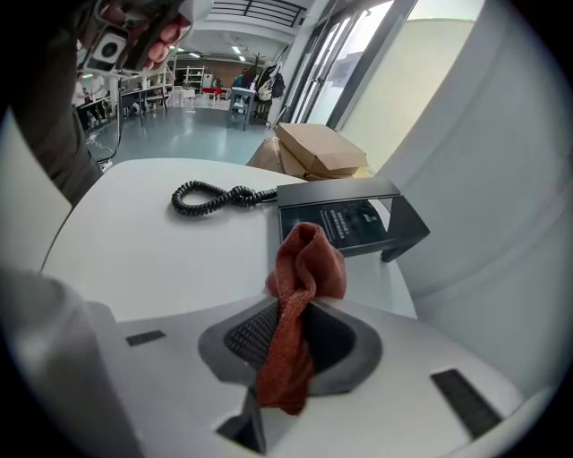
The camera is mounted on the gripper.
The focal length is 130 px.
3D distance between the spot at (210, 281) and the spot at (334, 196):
0.173 m
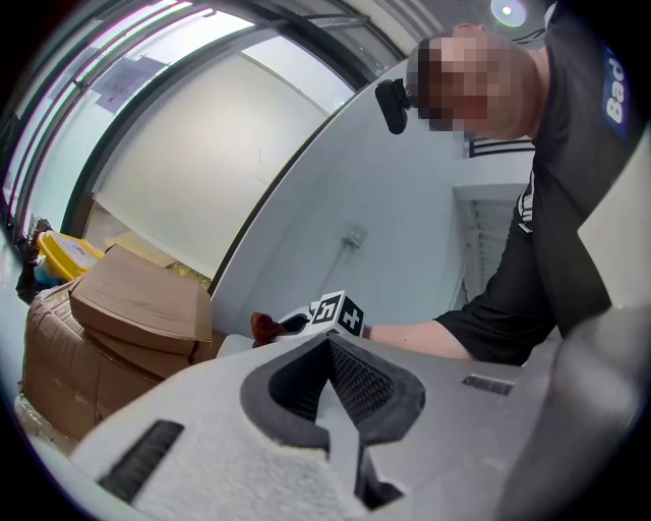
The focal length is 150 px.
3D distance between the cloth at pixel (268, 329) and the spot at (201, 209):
0.706 m
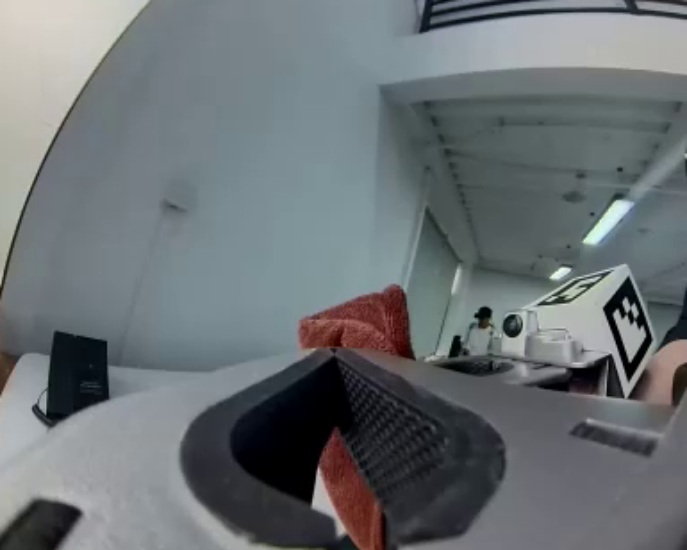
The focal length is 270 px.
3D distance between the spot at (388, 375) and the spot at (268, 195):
0.972 m
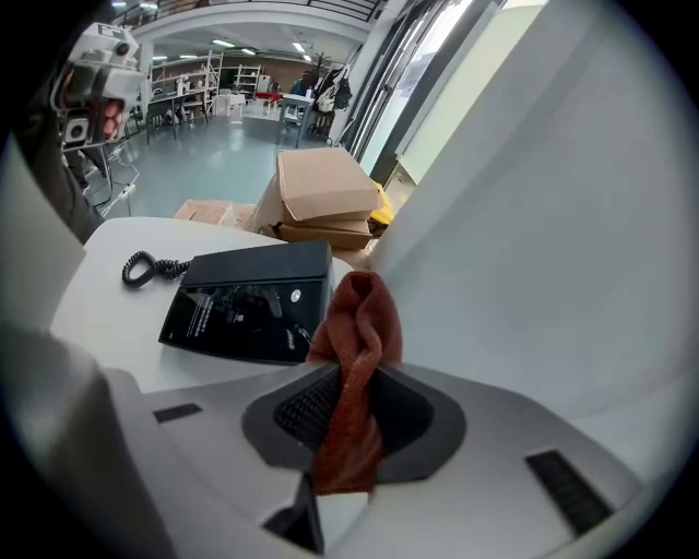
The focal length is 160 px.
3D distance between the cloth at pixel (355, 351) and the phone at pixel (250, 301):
0.103 m
